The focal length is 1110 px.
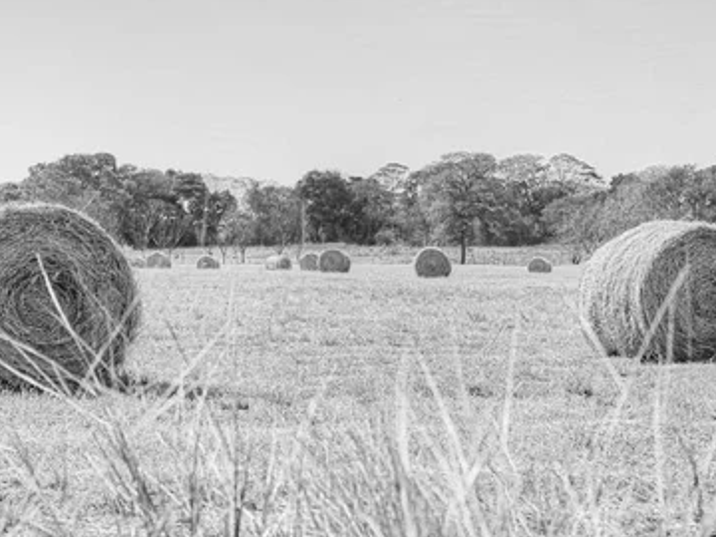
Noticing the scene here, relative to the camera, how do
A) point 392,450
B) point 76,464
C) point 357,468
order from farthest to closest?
point 76,464 > point 357,468 > point 392,450

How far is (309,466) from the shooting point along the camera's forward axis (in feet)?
7.89

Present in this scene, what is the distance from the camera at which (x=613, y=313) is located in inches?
561

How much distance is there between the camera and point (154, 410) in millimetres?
2056

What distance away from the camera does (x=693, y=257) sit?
46.9 ft

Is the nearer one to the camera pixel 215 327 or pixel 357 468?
pixel 357 468

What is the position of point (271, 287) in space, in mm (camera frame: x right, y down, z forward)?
(-2426, 533, 31243)

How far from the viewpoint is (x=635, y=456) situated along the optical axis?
6.42m

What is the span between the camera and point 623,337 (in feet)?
46.5

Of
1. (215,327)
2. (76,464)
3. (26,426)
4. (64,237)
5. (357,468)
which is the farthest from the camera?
(215,327)

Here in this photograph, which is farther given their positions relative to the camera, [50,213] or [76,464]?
[50,213]

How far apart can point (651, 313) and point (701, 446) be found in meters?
7.13

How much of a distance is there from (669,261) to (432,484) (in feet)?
41.3

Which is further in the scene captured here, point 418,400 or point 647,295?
point 647,295

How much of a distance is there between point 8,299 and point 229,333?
9.08 m

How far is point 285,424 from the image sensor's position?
693 cm

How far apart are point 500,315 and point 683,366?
342 inches

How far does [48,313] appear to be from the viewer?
10.8 metres

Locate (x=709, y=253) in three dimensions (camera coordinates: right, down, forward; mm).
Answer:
(4583, -194, 14478)

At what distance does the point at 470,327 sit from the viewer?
18191mm

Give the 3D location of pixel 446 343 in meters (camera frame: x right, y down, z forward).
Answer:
(1.16, 0.97, 14.50)

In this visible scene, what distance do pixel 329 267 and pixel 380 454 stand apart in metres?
50.5

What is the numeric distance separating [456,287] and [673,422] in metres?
27.5
